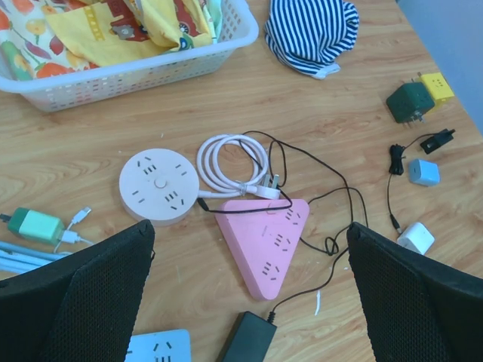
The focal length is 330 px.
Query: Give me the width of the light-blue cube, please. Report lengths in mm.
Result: 54
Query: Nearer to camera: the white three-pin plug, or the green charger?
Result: green charger
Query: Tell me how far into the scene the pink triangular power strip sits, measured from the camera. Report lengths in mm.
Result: 427
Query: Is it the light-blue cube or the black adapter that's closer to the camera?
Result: black adapter
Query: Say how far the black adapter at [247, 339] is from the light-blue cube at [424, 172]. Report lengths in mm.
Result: 425
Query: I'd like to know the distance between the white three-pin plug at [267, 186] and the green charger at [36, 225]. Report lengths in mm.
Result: 284
